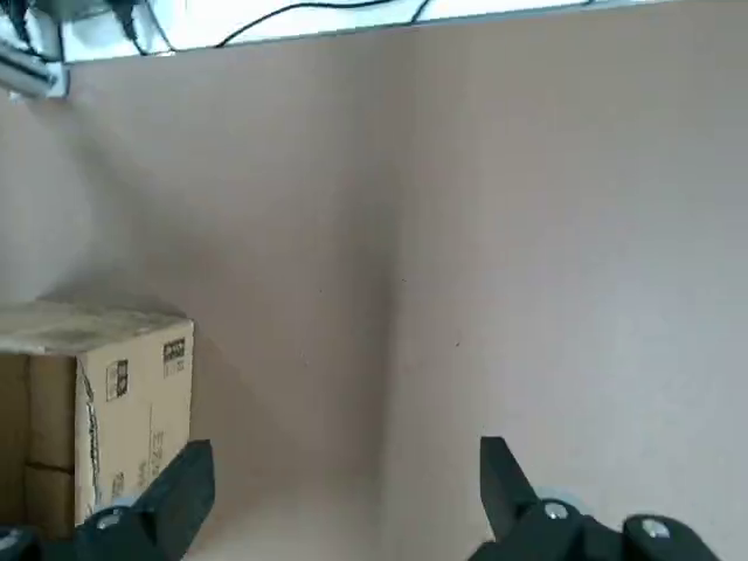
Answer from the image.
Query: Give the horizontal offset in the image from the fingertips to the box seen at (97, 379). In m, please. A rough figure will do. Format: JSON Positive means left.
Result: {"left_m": 0.25}
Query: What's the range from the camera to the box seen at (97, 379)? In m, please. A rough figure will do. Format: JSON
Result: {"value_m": 0.41}
